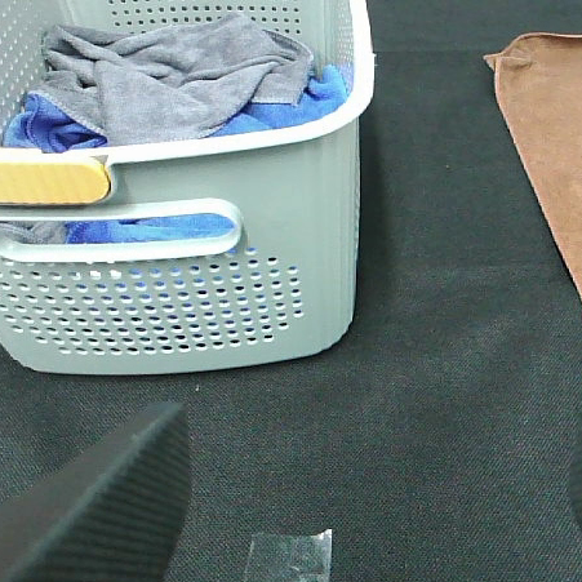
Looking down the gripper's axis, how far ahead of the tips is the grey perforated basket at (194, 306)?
23.6cm.
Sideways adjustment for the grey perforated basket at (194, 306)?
Left 10.4cm.
